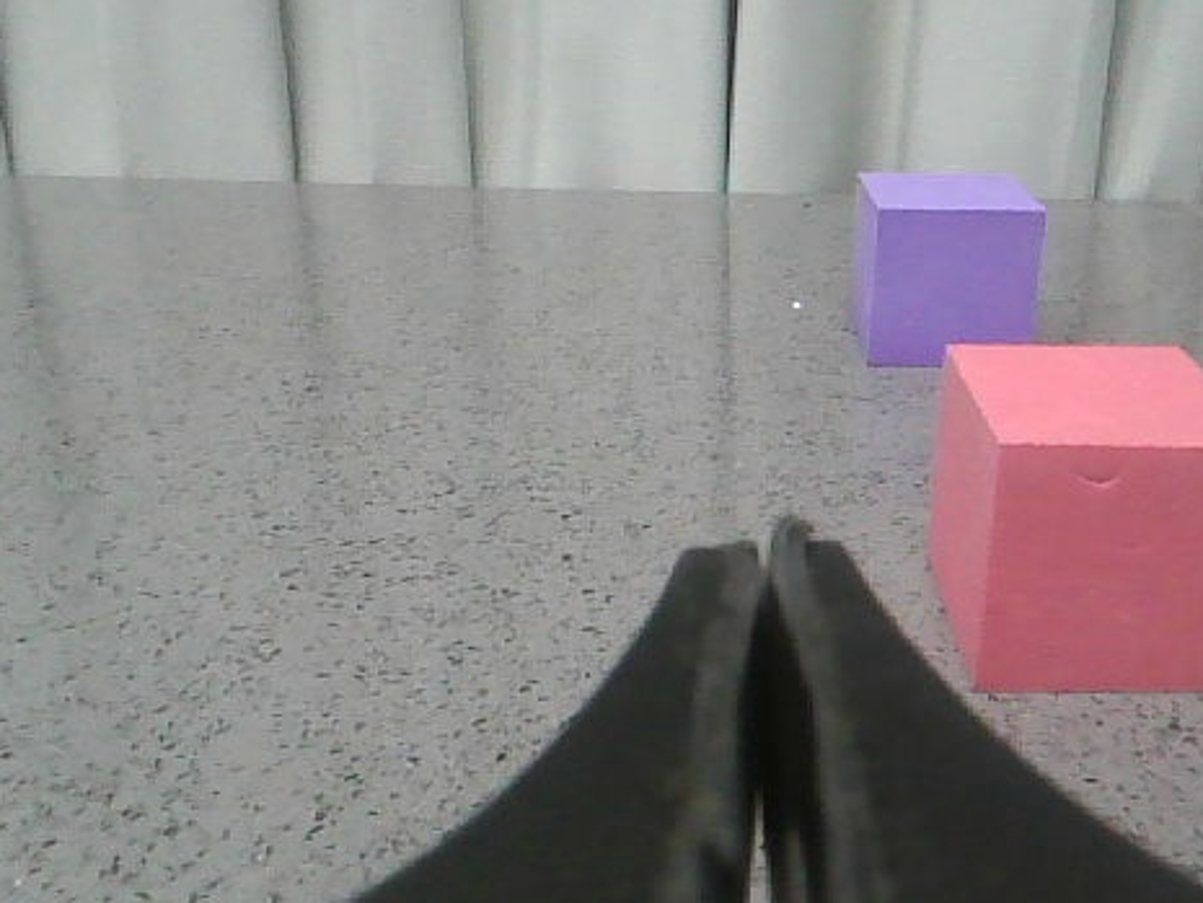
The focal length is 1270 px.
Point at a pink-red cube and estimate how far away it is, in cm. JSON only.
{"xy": [1105, 479], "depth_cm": 26.3}
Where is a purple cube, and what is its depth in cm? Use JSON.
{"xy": [945, 241], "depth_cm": 45.1}
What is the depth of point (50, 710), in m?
0.268
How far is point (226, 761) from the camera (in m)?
0.254
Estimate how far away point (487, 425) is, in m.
0.409
